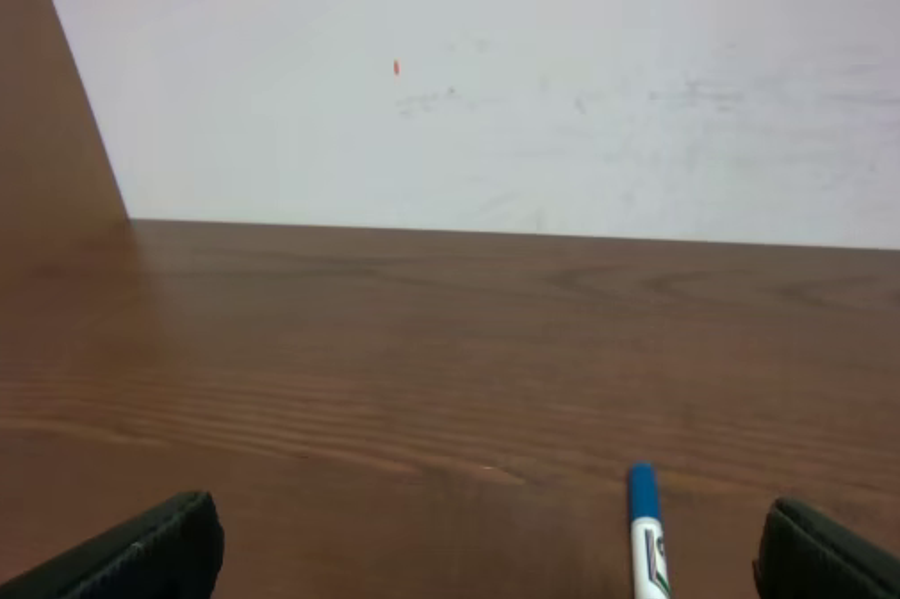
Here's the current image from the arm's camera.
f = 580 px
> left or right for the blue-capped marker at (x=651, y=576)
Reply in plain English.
Horizontally, the blue-capped marker at (x=651, y=576) is offset from the gripper to the right.
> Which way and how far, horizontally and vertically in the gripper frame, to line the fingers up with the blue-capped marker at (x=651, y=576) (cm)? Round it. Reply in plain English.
The alignment correction needed for the blue-capped marker at (x=651, y=576) in the tool frame is 7 centimeters right and 14 centimeters down.
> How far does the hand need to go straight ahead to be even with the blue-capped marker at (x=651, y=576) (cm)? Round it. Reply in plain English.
In the gripper's forward direction, the gap from the tips to the blue-capped marker at (x=651, y=576) measures 11 centimeters.
